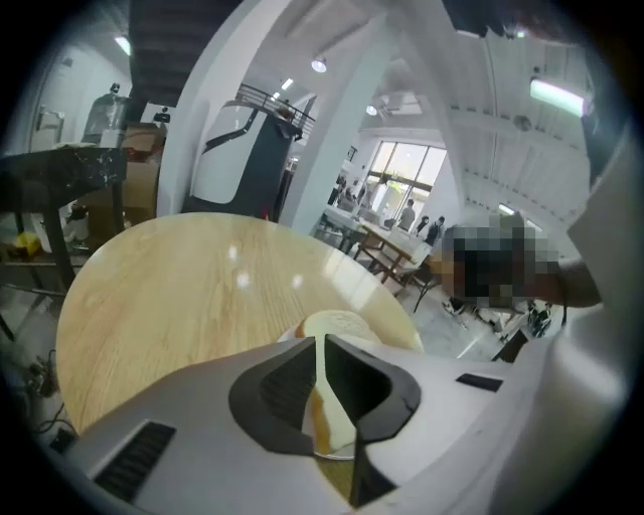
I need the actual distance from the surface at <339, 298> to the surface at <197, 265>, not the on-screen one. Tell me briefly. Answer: My estimate is 24.0cm.
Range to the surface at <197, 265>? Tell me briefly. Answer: About 18.9cm from the camera.
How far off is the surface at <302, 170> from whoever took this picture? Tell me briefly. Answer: The depth is 91.2cm.
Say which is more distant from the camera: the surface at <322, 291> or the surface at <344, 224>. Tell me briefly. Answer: That would be the surface at <344, 224>.
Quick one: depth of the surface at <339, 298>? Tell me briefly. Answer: Around 27.3cm.
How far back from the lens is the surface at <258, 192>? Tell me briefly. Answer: Its depth is about 109.4cm.
